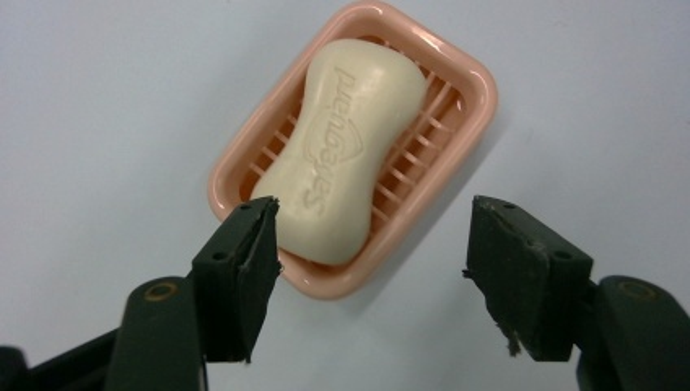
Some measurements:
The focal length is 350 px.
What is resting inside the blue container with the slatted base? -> The container is light pink rather than blue, and it holds a bar of Safeguard soap.
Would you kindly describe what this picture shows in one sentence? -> A cream-coloured bar of soap embossed with the word "Safeguard" rests in a light pink slatted dish on a pale surface, with two dark gripper fingers visible in the foreground.
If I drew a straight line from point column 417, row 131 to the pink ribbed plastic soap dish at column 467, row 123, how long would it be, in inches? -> Around 0.9 in
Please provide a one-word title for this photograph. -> Soap
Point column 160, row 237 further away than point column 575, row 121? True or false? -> True
